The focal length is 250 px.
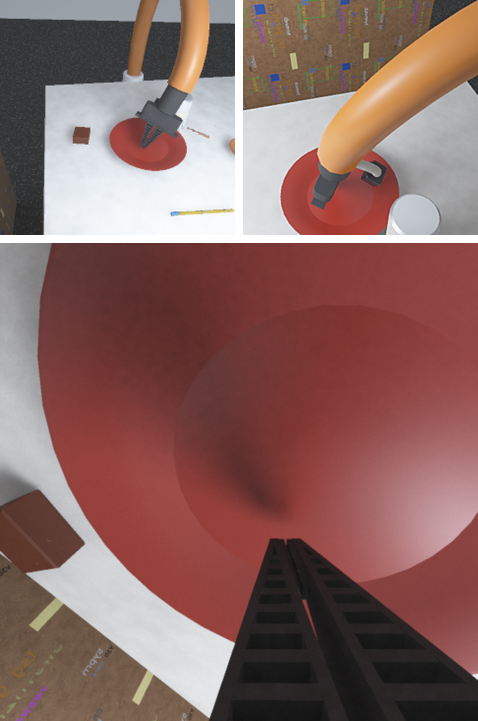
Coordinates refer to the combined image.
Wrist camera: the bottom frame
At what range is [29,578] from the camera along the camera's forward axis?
417 millimetres

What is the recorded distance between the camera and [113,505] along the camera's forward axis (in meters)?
0.12

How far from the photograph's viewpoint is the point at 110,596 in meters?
0.21

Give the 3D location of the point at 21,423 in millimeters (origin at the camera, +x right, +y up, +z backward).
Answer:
(-120, 32, -137)

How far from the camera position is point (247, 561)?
13.8cm

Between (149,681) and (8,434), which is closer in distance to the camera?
(8,434)

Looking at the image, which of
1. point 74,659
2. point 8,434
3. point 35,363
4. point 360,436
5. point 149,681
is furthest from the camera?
point 149,681

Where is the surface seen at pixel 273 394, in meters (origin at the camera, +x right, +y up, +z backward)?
(0.012, 0.032, -0.090)

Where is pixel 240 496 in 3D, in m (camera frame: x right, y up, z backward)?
(0.001, -0.007, -0.116)

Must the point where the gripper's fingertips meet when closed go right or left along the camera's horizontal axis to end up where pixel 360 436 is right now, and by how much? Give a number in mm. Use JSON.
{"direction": "right", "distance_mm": 23}

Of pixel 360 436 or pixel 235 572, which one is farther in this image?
pixel 235 572

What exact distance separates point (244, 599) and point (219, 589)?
1.5cm

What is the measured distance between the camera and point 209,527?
133 millimetres

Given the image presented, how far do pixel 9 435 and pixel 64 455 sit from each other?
71 millimetres

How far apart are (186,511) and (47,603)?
0.46 m

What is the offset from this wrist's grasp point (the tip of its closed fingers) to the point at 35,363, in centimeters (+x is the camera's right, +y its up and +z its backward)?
(-11.4, 8.2, -0.5)

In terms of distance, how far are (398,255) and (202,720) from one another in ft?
2.40

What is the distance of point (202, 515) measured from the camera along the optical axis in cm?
12.9

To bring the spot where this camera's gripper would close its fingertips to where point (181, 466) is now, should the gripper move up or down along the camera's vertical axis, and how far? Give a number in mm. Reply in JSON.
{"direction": "up", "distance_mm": 35}

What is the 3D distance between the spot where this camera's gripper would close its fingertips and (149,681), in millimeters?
550

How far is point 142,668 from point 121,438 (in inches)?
21.70

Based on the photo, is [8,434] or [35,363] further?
[8,434]

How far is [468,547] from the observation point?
97 mm

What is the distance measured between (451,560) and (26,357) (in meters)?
0.20

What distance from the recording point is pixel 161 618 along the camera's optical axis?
0.21 metres

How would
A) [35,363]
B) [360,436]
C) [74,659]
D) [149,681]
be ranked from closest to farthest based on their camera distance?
[360,436]
[35,363]
[74,659]
[149,681]

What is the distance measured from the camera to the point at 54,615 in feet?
1.38
